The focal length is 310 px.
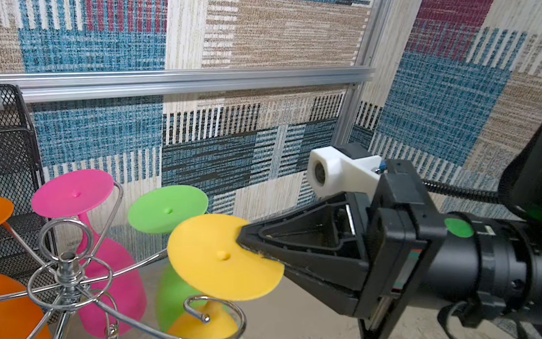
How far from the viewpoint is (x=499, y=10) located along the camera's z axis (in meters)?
0.726

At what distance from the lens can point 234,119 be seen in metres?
0.700

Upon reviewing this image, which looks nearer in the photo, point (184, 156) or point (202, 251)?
point (202, 251)

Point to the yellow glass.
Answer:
(215, 266)

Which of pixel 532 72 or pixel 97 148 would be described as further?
pixel 532 72

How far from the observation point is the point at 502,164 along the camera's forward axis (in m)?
0.754

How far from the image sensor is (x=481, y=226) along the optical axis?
20.9cm

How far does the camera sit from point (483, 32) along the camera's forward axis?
74.5cm

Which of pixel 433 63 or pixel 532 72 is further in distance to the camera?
pixel 433 63

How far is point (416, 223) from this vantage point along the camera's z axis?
173 millimetres

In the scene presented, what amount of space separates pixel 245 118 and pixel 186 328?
1.798 feet

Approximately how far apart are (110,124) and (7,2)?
202 millimetres

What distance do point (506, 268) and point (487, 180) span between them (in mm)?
667

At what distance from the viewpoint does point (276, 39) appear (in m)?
0.686

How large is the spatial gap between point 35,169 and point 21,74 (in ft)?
0.399

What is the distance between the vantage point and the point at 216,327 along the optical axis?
0.217 meters

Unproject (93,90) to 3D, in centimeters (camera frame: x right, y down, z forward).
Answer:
(-25.4, -10.6, 41.8)

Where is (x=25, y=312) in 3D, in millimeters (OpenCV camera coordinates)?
(-231, 126, 247)
